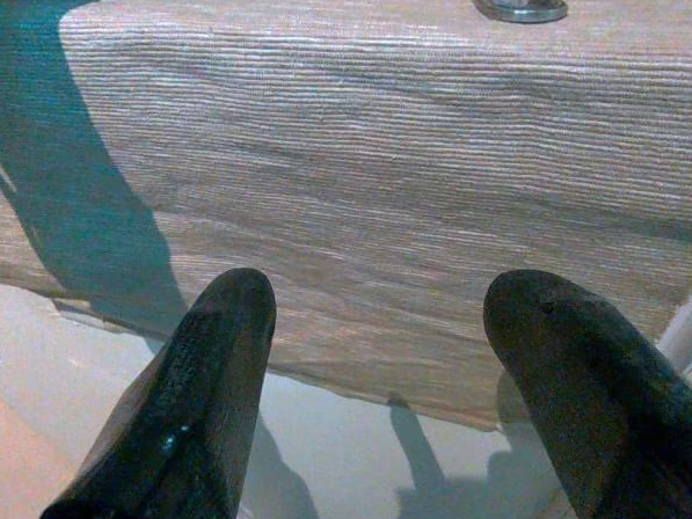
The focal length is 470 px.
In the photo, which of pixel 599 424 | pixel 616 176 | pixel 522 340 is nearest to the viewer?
pixel 599 424

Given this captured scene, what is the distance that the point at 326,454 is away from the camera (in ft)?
1.051

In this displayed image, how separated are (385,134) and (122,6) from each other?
95 millimetres

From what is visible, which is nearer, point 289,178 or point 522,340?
point 522,340

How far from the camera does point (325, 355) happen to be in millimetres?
216

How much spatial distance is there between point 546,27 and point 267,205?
96 millimetres

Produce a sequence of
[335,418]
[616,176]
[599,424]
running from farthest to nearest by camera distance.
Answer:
[335,418]
[616,176]
[599,424]

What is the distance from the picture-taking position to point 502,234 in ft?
0.435

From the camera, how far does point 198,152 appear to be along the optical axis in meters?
0.150

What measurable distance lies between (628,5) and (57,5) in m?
0.165

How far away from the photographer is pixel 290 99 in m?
0.126

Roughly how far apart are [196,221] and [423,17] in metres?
0.107

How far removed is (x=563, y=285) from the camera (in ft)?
0.294

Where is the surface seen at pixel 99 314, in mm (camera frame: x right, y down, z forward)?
(-138, 31, 260)

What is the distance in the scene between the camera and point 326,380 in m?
0.237

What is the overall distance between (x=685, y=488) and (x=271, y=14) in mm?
134

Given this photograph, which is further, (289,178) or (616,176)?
(289,178)

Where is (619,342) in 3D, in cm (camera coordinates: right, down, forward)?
(4.1, 1.2, 6.9)

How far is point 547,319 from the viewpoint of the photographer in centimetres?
8.0

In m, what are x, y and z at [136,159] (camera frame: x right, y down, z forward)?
(-0.073, -0.035, 0.161)

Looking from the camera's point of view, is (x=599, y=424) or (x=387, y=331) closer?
(x=599, y=424)

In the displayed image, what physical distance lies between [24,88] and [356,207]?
0.119 metres

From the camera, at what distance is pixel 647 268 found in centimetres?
12.4
